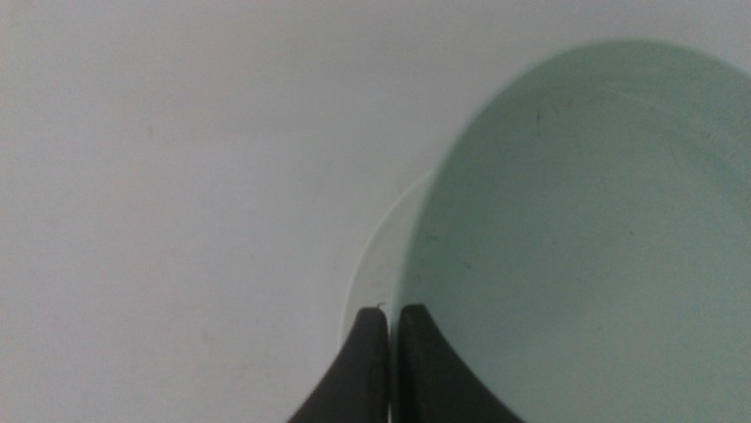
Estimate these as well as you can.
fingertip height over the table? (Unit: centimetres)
10.4 centimeters
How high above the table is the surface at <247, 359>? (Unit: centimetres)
0.0 centimeters
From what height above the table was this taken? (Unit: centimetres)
22.2 centimeters
